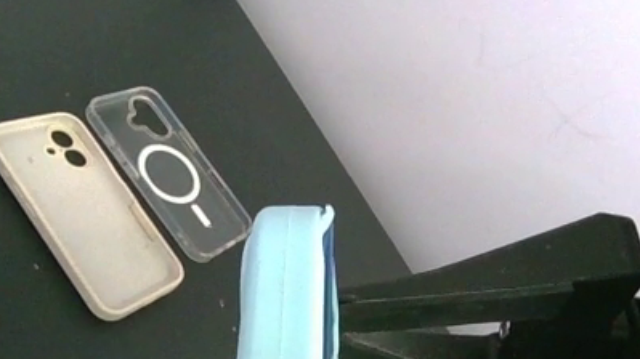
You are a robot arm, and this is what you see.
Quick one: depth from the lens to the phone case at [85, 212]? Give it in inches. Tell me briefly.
It's about 16.7 in away.
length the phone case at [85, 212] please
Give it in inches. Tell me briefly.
About 6.0 in.
